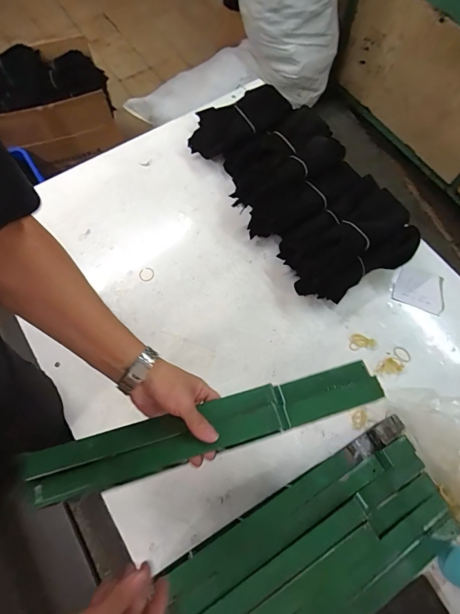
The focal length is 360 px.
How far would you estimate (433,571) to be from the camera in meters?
0.58

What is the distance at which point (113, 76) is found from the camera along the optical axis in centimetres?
218.2

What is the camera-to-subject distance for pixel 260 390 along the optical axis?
0.51 metres

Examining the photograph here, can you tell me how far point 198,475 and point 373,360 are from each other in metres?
0.40

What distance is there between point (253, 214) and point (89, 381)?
498mm

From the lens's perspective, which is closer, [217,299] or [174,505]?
[174,505]

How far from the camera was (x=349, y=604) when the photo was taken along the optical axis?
515 mm

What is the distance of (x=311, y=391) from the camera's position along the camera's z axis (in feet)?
1.68

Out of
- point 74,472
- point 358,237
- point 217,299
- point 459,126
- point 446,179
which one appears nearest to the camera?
point 74,472

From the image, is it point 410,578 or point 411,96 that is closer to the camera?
point 410,578

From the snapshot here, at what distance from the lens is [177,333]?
75.3cm

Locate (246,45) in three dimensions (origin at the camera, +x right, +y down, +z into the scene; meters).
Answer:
(0.077, -1.216, 1.684)

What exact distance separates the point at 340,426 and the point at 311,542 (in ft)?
0.66

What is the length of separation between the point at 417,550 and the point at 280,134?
2.757ft

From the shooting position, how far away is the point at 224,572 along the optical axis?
20.36 inches

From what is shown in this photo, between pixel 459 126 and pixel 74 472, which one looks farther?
pixel 459 126

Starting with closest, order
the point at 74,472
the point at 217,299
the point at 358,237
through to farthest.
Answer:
the point at 74,472 → the point at 358,237 → the point at 217,299

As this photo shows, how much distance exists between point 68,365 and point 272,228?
51.8 cm

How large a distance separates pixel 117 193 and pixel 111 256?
174mm

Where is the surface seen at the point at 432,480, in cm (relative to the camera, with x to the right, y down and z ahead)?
(33.7, 28.9, 60.5)

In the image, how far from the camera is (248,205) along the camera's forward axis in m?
0.81

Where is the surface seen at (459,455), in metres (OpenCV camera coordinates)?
(0.323, 0.210, 0.511)

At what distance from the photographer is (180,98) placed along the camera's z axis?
1644mm
